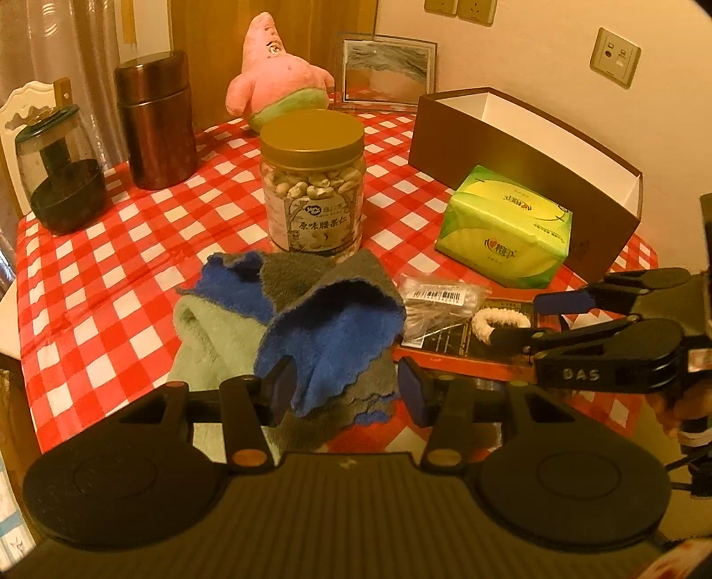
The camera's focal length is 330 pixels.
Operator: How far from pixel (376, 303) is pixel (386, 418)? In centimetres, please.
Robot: 9.0 centimetres
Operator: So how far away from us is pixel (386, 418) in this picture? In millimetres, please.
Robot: 237 millimetres
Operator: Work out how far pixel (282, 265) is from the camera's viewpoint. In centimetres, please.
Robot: 23.4 centimetres
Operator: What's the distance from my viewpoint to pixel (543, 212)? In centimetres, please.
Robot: 29.7 centimetres
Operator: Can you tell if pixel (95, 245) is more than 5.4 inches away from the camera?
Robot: yes
